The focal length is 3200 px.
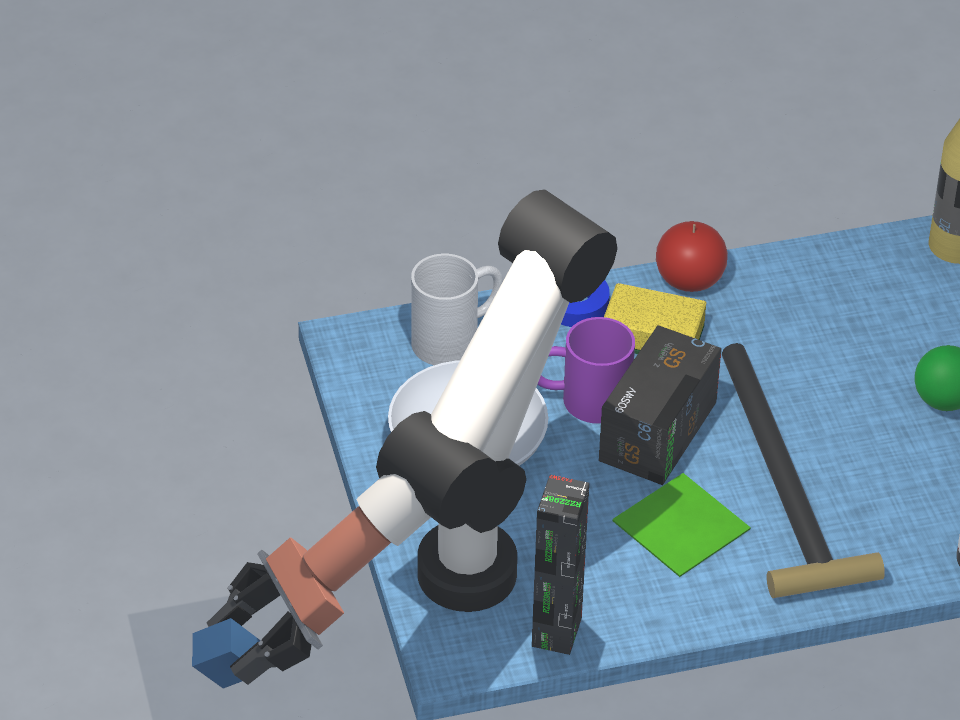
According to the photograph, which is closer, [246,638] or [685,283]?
[246,638]

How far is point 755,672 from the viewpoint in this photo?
418.3 centimetres

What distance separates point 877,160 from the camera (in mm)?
4903

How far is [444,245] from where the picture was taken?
15.597 ft

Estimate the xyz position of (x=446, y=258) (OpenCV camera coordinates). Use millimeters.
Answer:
(-34, -104, 3262)

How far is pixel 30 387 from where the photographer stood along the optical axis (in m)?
4.533

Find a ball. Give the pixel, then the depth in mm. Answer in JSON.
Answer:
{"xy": [939, 378], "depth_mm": 3202}

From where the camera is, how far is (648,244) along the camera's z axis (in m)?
4.762

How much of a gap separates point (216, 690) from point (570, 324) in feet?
3.427

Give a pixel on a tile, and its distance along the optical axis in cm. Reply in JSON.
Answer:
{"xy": [681, 524], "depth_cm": 312.7}

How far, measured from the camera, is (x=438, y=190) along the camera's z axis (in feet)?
15.880

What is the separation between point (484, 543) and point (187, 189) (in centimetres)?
192.6

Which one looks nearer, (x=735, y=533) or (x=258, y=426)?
(x=735, y=533)

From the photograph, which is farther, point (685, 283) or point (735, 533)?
point (685, 283)

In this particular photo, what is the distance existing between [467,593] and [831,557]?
355 millimetres

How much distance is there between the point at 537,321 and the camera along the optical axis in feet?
9.285

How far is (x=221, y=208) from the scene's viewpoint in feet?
15.763

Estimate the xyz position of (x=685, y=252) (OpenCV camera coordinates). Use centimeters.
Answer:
(21.3, -11.2, 331.6)

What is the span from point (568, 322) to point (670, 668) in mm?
451
